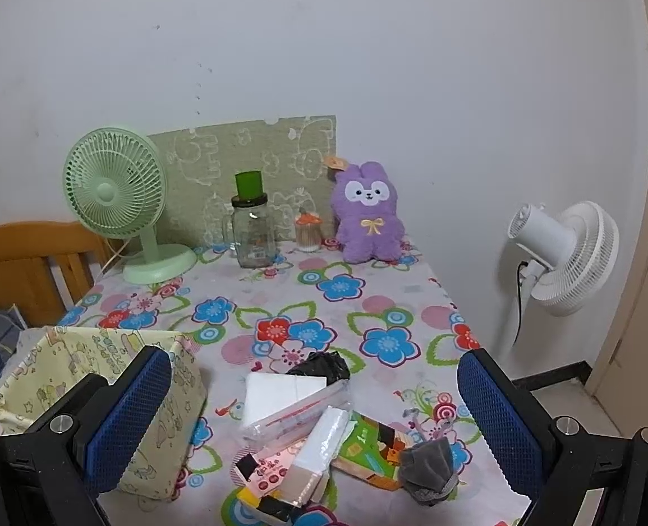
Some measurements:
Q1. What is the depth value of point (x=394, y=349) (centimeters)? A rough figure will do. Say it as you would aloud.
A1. Forty-five centimetres

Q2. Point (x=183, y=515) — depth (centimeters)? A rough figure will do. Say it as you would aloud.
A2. Twenty-four centimetres

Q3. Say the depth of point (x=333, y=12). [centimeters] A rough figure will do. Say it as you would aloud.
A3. Sixty centimetres

